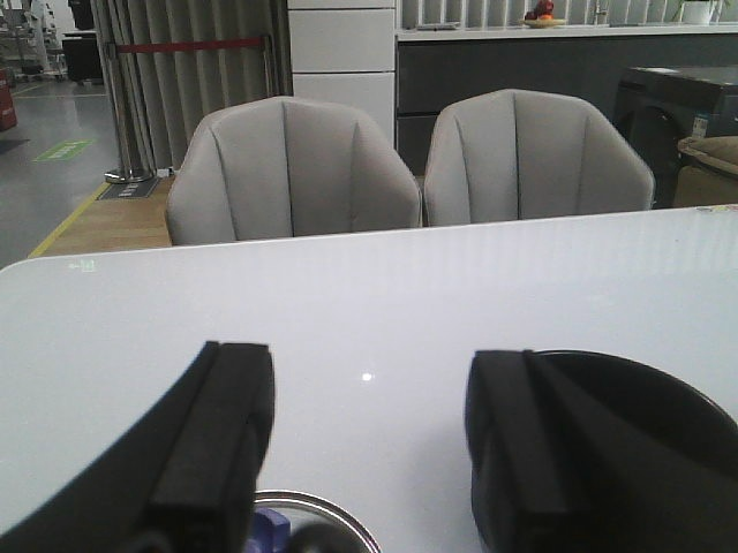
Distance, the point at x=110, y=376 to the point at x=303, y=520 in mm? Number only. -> 282
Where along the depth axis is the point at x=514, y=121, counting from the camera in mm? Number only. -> 1247
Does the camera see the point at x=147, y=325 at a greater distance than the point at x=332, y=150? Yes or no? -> No
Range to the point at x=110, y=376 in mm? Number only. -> 574
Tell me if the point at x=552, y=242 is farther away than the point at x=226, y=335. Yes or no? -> Yes
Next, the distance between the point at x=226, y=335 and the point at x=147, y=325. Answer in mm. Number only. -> 101
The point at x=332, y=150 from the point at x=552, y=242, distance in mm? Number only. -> 497
